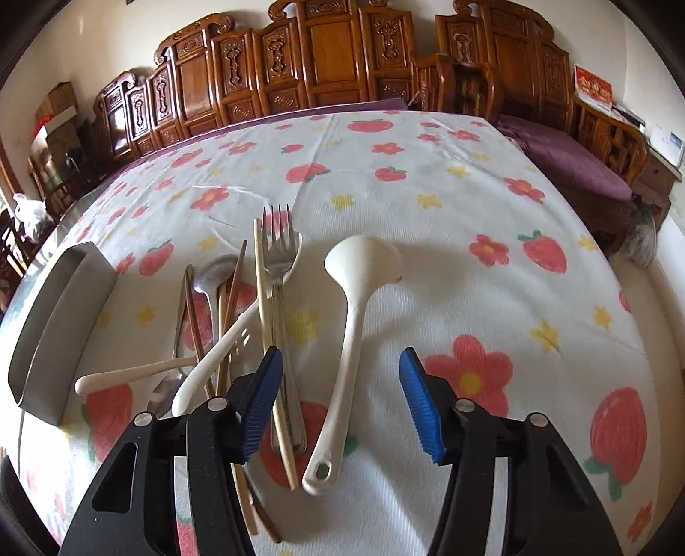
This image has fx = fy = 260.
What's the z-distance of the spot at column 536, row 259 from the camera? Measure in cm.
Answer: 17.5 cm
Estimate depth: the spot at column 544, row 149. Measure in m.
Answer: 0.499 m
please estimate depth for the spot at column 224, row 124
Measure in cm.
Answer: 102.6 cm
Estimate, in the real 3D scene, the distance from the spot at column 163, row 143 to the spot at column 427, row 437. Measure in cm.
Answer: 169.6 cm
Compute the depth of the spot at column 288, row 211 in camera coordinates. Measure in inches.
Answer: 9.6 in
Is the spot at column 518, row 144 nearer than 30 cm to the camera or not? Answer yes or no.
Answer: no
